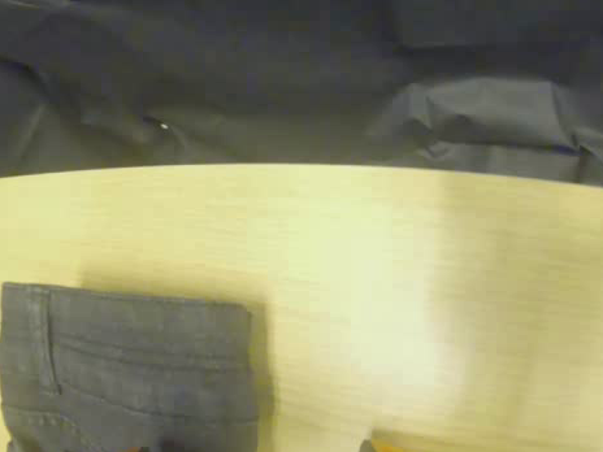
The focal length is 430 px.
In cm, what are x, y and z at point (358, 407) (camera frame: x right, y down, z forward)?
(2.2, 7.2, 13.5)

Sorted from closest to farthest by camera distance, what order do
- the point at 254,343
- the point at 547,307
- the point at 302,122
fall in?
1. the point at 547,307
2. the point at 254,343
3. the point at 302,122

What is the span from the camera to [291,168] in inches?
6.56

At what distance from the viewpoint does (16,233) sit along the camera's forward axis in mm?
226

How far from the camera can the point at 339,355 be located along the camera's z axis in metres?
0.14

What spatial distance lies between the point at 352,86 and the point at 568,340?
25.82 inches

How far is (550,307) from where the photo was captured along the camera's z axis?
0.396ft

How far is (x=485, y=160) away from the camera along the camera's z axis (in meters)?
0.77

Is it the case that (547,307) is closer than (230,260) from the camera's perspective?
Yes

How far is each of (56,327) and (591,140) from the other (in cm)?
83.9

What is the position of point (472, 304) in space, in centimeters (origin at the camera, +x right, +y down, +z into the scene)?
(5.8, 2.8, 13.0)

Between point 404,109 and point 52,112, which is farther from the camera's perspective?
point 404,109

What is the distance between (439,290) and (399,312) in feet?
0.05

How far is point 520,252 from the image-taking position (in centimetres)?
12.9

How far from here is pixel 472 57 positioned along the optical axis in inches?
23.73

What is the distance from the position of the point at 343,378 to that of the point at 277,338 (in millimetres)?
31

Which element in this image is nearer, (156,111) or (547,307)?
(547,307)

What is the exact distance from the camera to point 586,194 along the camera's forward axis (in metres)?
0.12

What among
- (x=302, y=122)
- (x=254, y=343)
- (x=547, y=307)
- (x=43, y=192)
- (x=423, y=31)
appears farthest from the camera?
(x=302, y=122)

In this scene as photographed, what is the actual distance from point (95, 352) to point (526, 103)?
0.79 m

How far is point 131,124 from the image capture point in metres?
0.71

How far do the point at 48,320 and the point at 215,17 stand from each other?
461 millimetres

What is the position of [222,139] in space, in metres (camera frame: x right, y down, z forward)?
(-0.146, -0.191, 0.778)
